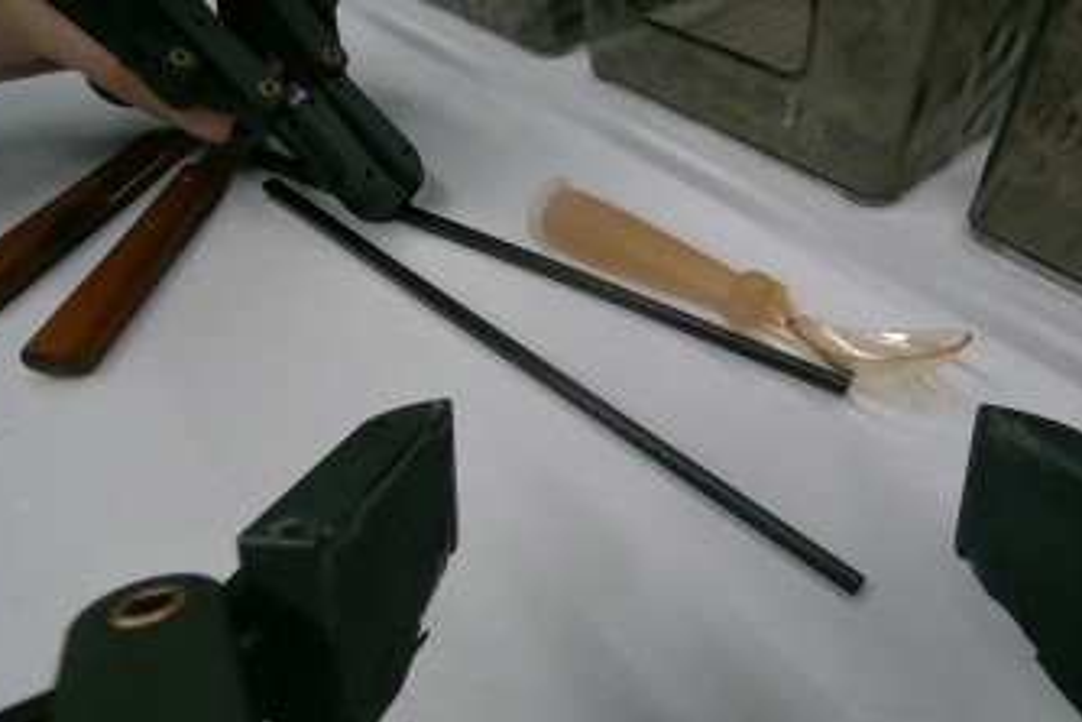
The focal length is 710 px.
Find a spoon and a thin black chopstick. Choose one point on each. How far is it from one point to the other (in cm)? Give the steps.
Spoon: at (597, 234), depth ≈ 20.3 cm
Thin black chopstick: at (338, 234), depth ≈ 23.1 cm
Offset in the image plane ≈ 8.7 cm
Depth offset = 23.1 − 20.3 = 2.8 cm
Straight-line distance = √(offset in the image plane² + depth offset²) = √(8.7² + 2.8²) = 9.1 cm
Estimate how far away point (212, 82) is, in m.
0.20
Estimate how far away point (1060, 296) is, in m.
0.19
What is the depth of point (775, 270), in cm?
20.8
